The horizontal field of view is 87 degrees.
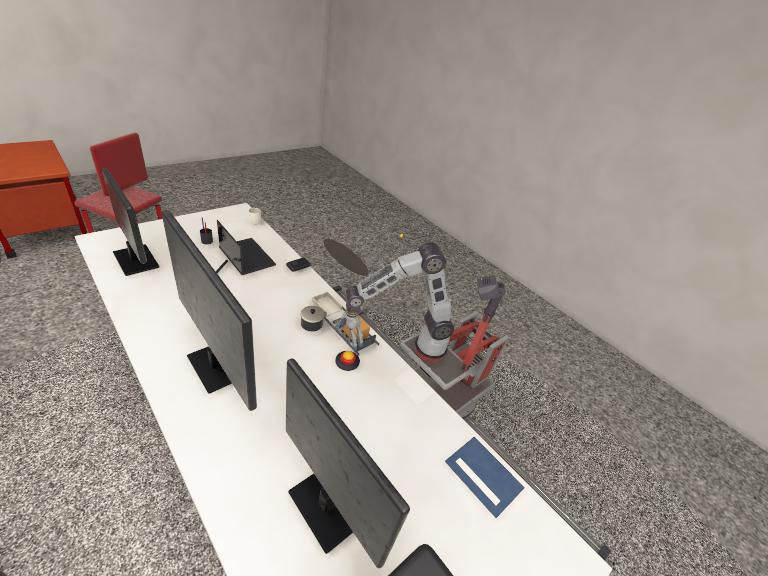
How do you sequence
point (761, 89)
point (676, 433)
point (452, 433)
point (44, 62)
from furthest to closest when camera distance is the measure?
point (44, 62)
point (676, 433)
point (761, 89)
point (452, 433)

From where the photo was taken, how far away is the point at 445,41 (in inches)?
156.67

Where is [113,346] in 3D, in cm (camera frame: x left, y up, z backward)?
(186.4, -40.3, -276.3)

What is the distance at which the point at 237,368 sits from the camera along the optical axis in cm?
151.0

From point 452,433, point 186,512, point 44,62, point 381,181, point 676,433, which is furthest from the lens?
point 381,181

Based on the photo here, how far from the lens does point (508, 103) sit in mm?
3681

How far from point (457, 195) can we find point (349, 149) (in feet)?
6.611

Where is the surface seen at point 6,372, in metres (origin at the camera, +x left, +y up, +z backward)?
(2.342, -0.524, -2.488)

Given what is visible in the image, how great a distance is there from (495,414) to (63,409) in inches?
107.56

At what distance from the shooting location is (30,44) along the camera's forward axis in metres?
3.596

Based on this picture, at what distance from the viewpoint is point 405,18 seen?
13.974 ft

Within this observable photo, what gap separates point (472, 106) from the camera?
397.4 centimetres

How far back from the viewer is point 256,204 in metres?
4.536

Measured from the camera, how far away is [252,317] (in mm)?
2159

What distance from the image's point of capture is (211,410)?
1.706 m

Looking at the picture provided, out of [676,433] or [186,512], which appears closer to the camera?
[186,512]

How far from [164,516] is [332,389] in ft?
3.647

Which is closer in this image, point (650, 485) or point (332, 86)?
point (650, 485)

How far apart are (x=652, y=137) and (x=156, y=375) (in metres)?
3.515

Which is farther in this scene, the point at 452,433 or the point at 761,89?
the point at 761,89

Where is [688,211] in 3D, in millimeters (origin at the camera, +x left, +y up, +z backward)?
(-2201, 553, -2899)

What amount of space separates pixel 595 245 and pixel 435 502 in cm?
279.1

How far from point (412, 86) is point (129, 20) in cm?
288.9
